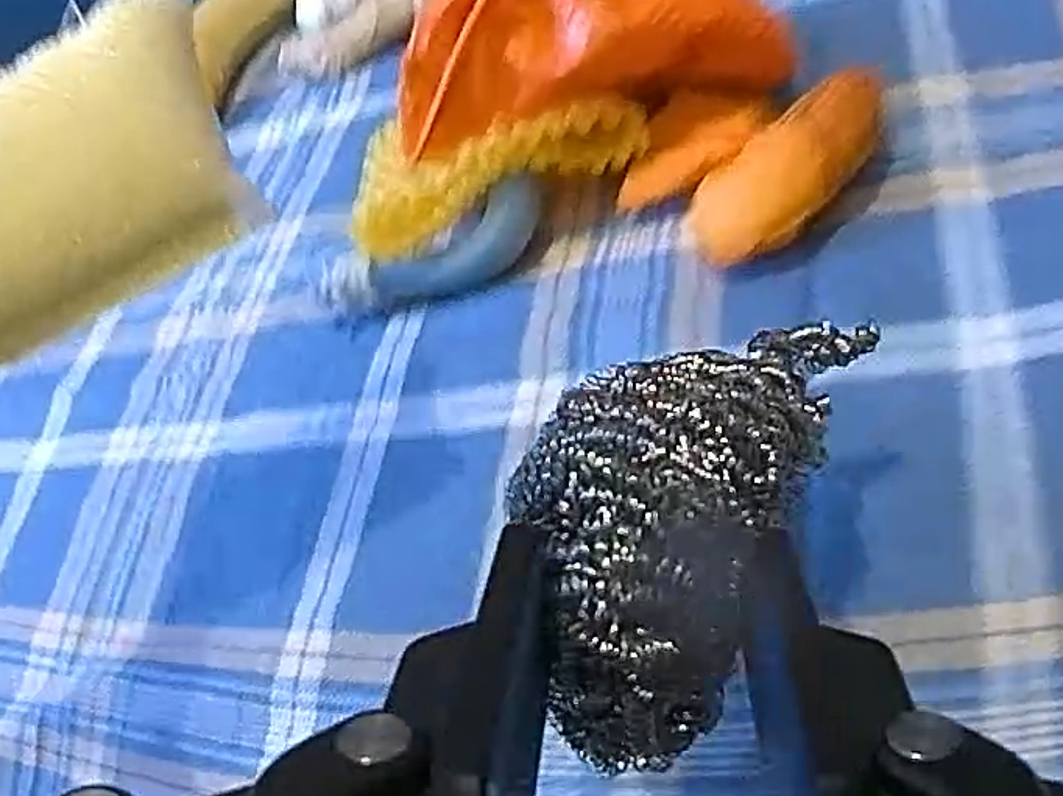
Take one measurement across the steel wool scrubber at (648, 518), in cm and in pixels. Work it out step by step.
Physical span ≈ 5.9 cm
Opposite edges: (557, 734), (720, 349)
Span in the image = √((720 - 557)² + (734 - 349)²) = 418 px
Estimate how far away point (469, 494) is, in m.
0.218
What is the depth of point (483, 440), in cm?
22.8
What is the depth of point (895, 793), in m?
0.071
